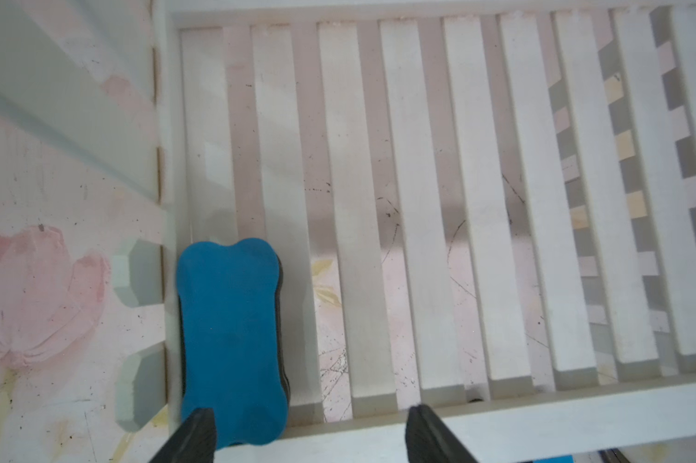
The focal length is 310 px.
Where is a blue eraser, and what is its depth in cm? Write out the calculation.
Pixel: (229, 277)
Opposite edges: (184, 345), (278, 341)
Size in pixels = √((278 - 184)² + (345 - 341)²) = 94 px
Actual size ≈ 3.4 cm
Depth = focal length · actual size / size in pixels = 310 · 3.4 / 94 = 11.2 cm
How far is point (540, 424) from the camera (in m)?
0.124
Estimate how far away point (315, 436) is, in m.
0.119
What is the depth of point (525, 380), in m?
0.135
